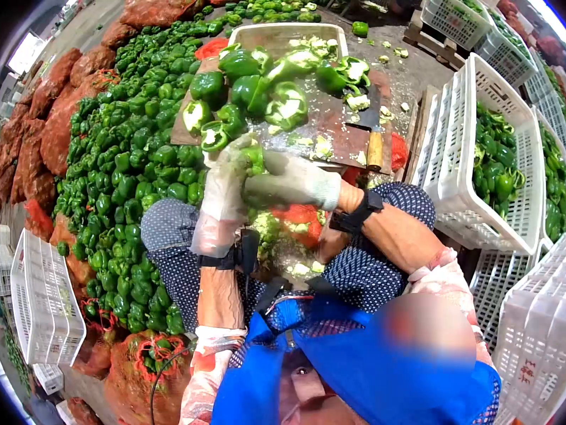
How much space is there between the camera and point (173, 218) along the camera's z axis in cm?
33.9

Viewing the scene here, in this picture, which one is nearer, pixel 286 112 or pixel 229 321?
pixel 229 321

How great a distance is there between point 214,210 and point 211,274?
93 mm

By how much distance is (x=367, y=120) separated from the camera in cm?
42.5

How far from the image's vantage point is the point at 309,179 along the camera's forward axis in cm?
26.7

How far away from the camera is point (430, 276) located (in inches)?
9.25

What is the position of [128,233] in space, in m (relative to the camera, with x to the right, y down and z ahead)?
(-0.581, 0.074, 0.666)

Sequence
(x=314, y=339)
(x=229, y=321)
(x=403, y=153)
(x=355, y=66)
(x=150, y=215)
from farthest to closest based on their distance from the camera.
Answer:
(x=403, y=153)
(x=355, y=66)
(x=150, y=215)
(x=229, y=321)
(x=314, y=339)

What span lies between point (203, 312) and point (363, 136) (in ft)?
1.52

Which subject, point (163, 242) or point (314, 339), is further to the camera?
point (163, 242)

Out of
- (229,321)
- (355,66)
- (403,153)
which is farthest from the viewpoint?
(403,153)

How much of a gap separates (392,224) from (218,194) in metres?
0.23

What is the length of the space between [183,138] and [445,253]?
22.79 inches

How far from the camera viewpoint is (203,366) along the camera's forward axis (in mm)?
243

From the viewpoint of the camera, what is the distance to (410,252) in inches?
10.16

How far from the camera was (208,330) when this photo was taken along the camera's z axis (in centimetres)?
27.8

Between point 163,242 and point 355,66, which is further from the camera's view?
point 355,66

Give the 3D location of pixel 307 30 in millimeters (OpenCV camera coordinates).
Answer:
(74, -606, 529)

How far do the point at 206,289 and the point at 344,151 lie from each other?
372mm

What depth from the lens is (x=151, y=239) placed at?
327mm

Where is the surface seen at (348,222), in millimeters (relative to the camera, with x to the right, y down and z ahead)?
(88, 14, 286)

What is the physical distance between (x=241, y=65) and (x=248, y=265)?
0.41 metres

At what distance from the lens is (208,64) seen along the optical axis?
1.610ft
